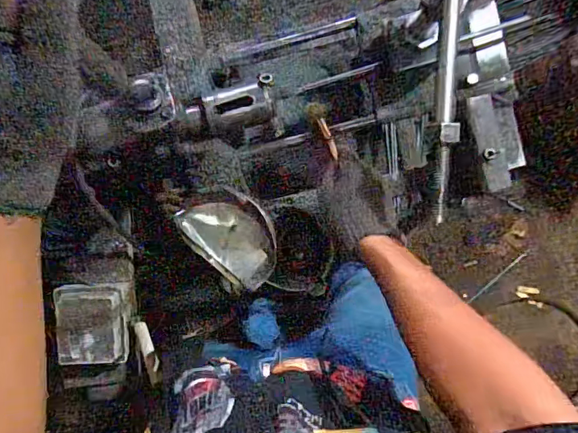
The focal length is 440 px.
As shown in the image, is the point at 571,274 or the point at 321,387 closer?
the point at 321,387

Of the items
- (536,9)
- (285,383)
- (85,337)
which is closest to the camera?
(285,383)

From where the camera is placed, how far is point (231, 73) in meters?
0.656

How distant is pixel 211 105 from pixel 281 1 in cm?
20.0

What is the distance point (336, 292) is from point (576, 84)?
3.150 feet

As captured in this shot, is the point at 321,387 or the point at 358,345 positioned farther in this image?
the point at 358,345

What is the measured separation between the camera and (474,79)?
64.5cm

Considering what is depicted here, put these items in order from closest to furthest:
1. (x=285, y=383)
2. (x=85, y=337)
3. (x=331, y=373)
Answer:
(x=285, y=383)
(x=331, y=373)
(x=85, y=337)

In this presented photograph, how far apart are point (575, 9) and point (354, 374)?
4.197 feet

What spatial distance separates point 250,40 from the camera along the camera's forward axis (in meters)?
0.668

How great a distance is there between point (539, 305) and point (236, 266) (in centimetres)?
116.6

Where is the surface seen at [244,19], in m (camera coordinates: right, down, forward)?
(-0.069, -0.290, 0.661)

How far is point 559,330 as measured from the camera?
1424 mm

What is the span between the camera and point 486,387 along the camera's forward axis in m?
0.372

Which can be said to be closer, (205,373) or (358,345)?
(205,373)

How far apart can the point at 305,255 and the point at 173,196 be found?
212mm

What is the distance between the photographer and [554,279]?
56.68 inches

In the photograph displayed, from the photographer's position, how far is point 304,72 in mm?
685

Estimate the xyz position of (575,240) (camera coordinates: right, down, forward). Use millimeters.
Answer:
(842, 75, 1447)

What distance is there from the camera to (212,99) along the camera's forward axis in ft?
1.955

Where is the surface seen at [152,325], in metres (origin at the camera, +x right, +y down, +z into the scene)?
(-0.211, 0.169, 0.653)

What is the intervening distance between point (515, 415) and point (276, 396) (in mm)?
201

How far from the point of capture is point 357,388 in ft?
1.676
